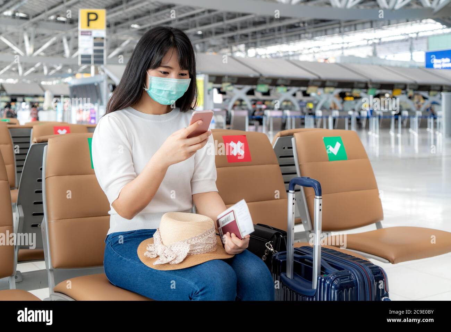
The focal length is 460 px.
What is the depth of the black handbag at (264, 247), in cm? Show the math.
Endpoints: (283, 230), (270, 270)
Actual size ≈ 15.2 cm
Size in pixels = sqrt((283 - 270)^2 + (270 - 230)^2) = 42 px
Depth = focal length * actual size / size in pixels = 460 * 15.2 / 42 = 166.5 cm
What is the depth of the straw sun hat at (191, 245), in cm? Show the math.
Endpoints: (137, 255), (219, 236)
Actual size ≈ 24.0 cm
Size in pixels = sqrt((219 - 137)^2 + (255 - 236)^2) = 84 px
Depth = focal length * actual size / size in pixels = 460 * 24.0 / 84 = 131.4 cm
